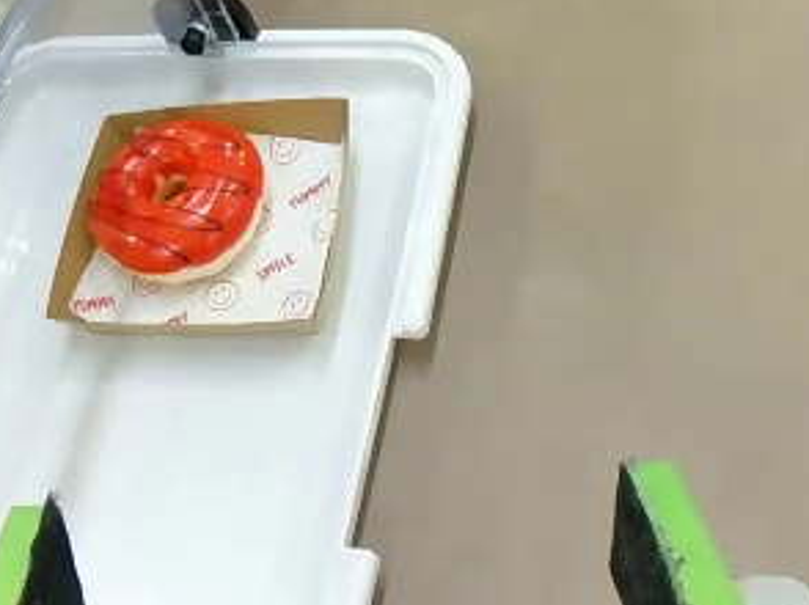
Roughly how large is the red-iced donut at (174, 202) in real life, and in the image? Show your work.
True size ≈ 8.3 cm
Edges: (103, 176), (253, 221)
Size in the image = √((253 − 103)² + (221 − 176)²) = 157 px
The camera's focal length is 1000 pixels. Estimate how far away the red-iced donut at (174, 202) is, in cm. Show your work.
Distance = focal length × true size / size in the image = 1000 × 8.3 / 157 = 52.9 cm
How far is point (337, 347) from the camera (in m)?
0.463
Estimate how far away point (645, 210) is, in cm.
47.2
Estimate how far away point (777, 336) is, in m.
0.420
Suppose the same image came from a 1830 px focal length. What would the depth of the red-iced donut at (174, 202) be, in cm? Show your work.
Distance = focal length × true size / size in the image = 1830 × 8.3 / 157 = 96.7 cm
